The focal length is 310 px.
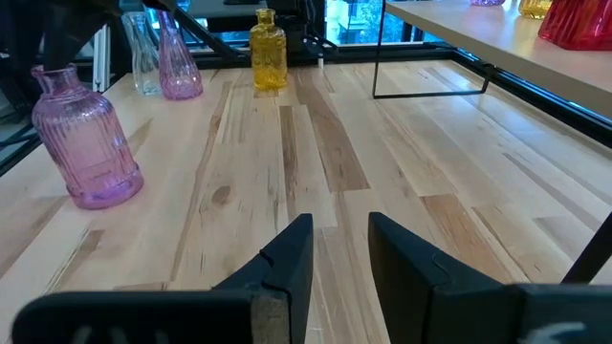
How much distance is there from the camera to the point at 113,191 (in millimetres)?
303

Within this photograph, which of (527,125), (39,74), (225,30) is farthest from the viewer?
(225,30)

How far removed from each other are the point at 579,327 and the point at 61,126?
13.17 inches

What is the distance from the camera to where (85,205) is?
0.300 metres

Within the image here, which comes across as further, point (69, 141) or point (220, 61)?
point (220, 61)

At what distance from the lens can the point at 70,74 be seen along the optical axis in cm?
26.1

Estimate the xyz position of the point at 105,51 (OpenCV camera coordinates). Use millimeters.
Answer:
(-396, -234, 591)

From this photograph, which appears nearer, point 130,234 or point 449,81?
point 130,234

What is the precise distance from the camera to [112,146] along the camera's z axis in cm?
29.4

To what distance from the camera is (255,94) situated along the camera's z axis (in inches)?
21.75

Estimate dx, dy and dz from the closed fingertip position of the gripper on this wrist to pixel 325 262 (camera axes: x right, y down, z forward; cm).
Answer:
(0.1, 5.3, 13.8)

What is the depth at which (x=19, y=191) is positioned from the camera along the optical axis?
324 mm

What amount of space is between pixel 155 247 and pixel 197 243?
0.113 ft

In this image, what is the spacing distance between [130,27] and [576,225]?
2.246ft

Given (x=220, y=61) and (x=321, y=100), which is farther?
(x=220, y=61)

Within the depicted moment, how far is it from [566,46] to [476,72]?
1.520 ft

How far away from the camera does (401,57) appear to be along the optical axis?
2.346ft

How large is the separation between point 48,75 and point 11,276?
16.2 centimetres

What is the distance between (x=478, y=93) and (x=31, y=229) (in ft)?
2.106

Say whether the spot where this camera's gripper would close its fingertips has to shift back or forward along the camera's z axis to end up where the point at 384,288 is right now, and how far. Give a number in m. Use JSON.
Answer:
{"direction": "back", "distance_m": 0.023}

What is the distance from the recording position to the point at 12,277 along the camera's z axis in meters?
0.237

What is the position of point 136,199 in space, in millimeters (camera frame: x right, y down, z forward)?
(-178, 27, 313)

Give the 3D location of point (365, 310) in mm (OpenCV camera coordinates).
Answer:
(37, 95, 213)

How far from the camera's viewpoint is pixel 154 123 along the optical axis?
456mm

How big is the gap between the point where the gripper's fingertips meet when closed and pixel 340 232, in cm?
16.9

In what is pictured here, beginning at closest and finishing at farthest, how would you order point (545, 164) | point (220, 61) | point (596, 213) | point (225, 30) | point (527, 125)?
point (596, 213), point (545, 164), point (527, 125), point (220, 61), point (225, 30)

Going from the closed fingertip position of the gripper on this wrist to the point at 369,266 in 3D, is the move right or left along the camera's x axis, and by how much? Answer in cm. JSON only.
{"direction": "right", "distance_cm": 3.5}
